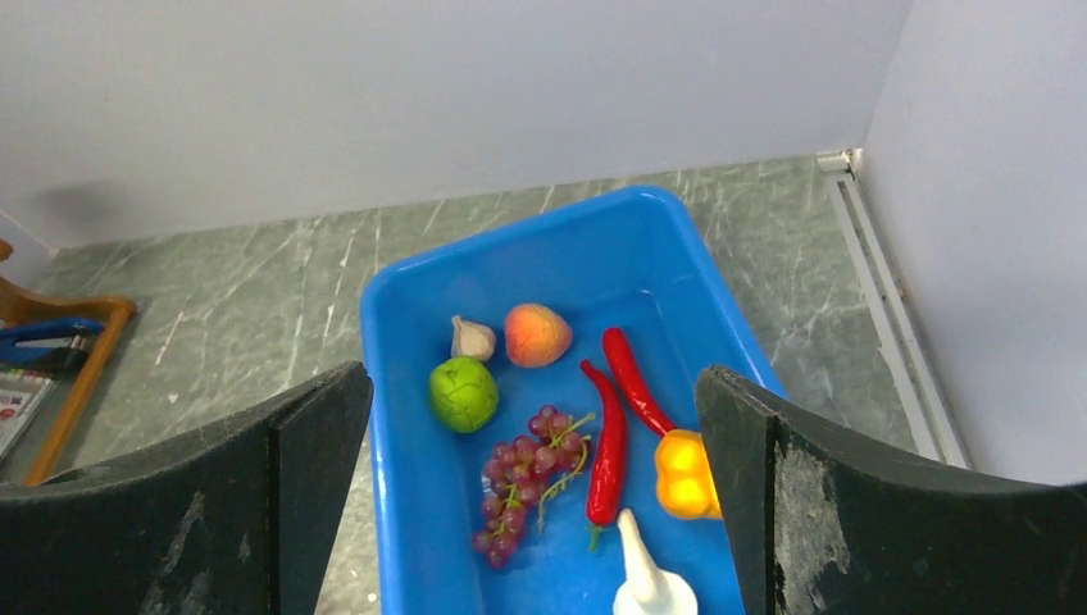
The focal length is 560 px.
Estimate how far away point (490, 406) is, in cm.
52.7
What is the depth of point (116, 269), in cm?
79.4
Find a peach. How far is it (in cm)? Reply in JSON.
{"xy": [537, 329], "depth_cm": 53.6}
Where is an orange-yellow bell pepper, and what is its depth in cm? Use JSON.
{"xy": [685, 487], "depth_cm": 41.7}
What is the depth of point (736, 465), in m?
0.116
